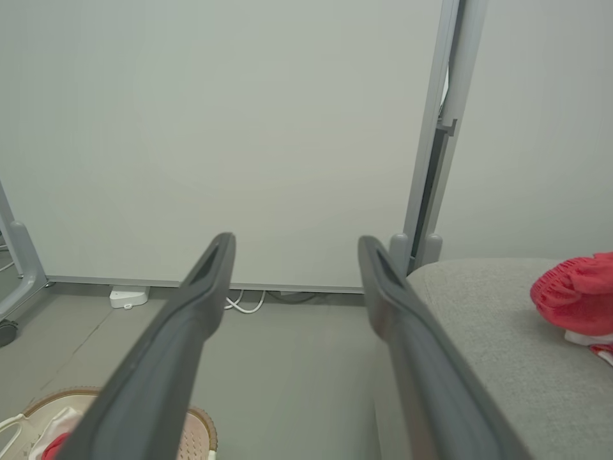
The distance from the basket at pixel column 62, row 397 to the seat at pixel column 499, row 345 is 58.6 centimetres.
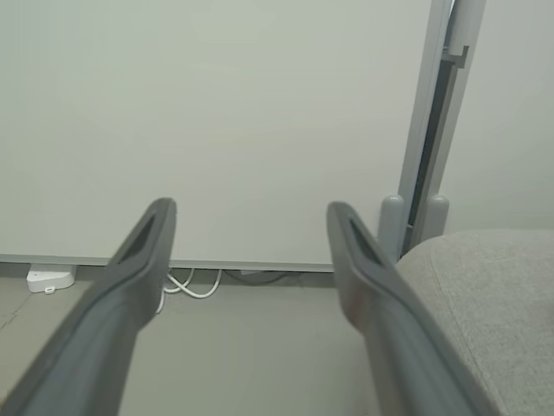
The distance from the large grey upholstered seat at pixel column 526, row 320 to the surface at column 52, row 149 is 73.9 centimetres.
